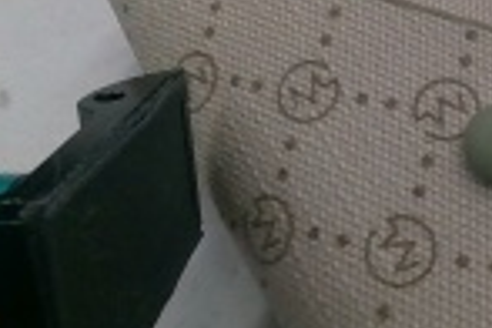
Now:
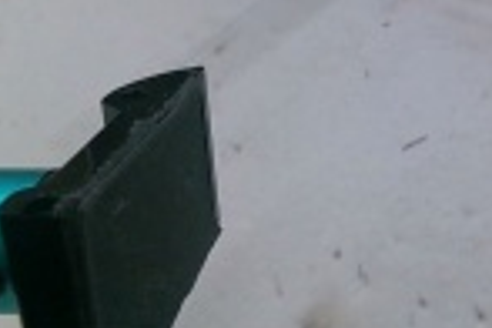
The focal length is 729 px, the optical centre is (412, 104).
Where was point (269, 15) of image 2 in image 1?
out of view
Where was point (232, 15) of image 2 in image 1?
out of view
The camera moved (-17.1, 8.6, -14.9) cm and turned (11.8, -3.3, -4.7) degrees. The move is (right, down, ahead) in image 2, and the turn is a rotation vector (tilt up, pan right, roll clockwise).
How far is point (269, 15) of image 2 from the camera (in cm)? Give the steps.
In image 1: out of view, so can't triangulate
Depth ≈ 24.3 cm
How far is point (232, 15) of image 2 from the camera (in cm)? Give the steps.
In image 1: out of view, so can't triangulate
Depth ≈ 24.3 cm
